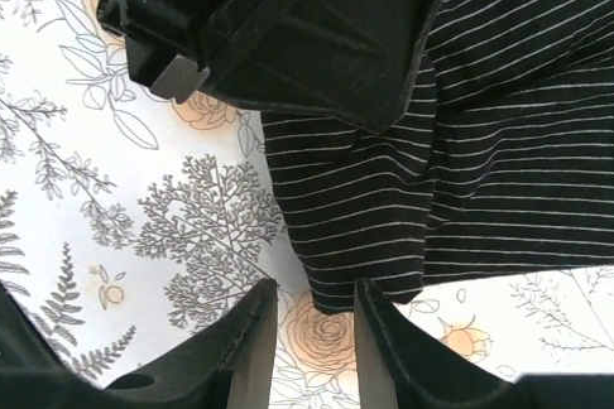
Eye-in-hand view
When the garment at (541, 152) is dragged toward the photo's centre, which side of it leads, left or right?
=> left
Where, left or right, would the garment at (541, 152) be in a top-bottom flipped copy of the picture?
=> right
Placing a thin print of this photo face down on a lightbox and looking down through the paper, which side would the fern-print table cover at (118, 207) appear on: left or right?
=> right
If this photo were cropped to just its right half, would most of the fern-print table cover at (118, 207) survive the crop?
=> no
